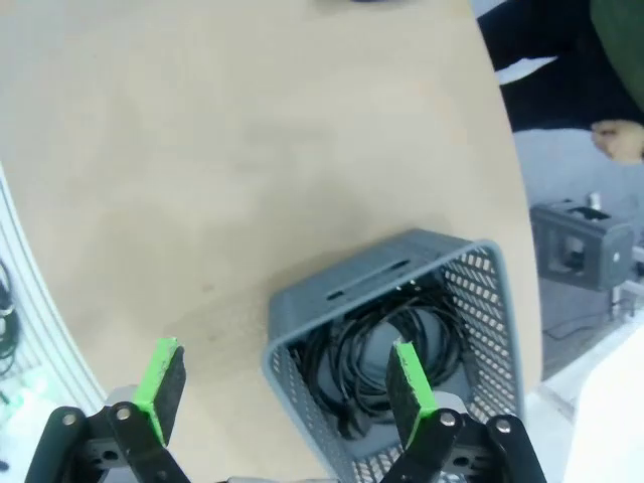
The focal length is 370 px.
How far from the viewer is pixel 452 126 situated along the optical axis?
384 mm

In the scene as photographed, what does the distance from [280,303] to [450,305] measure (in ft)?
0.674

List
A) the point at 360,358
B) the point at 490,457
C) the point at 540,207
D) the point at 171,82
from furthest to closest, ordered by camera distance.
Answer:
the point at 540,207 → the point at 360,358 → the point at 171,82 → the point at 490,457

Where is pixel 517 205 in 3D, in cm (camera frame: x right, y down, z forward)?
(24.9, -5.5, 42.3)

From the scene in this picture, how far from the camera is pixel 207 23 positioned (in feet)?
1.055

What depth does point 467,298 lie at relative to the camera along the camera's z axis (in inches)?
15.38

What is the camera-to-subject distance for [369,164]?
378 millimetres

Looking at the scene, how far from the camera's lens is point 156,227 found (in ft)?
1.157

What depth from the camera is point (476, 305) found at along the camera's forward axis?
14.71 inches

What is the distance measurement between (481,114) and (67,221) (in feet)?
1.607

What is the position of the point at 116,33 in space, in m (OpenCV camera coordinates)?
(-0.228, -0.236, 0.306)

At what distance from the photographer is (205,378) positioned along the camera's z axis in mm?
393

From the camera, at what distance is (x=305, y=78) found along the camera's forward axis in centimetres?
34.9

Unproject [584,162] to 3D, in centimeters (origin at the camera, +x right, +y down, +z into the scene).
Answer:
(125.4, -41.4, 141.4)

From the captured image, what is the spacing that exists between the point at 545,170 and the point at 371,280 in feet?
4.860

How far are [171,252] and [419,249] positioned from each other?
0.818 ft

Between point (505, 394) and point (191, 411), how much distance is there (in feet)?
1.253

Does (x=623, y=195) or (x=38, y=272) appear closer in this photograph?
(x=38, y=272)

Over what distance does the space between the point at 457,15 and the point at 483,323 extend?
0.364 metres

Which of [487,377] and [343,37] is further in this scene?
[487,377]

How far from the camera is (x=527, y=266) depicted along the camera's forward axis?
1.480 ft

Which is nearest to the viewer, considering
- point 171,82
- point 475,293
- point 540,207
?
point 171,82

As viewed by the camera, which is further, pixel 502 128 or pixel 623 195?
pixel 623 195
